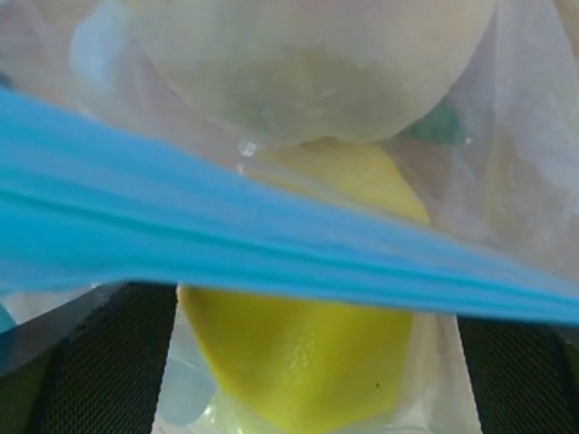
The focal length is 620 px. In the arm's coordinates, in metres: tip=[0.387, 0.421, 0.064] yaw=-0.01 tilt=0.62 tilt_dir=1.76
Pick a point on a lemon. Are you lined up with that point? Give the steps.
Lemon: pixel (314, 365)
Spot straight below the gripper: (335, 206)
Gap right in the picture ≈ 0.002 m
Gap up in the picture ≈ -0.019 m
Picture right, in the arm's axes = (cos(yaw), sin(yaw)) = (cos(-0.01), sin(-0.01)) = (1.000, -0.010)
Picture up, in the arm's axes = (-sin(yaw), cos(yaw)) = (0.010, 1.000)
Move = gap right × picture right + gap up × picture up = 0.002 × (1.000, -0.010) + (-0.019) × (0.010, 1.000) = (0.002, -0.019) m
Target = tip + move = (0.387, 0.421) + (0.002, -0.019) = (0.389, 0.402) m
Length of the move = √(0.002² + (-0.019)²) = 0.019 m
Lined up (within 0.02 m)? 0.019 < 0.02, so yes
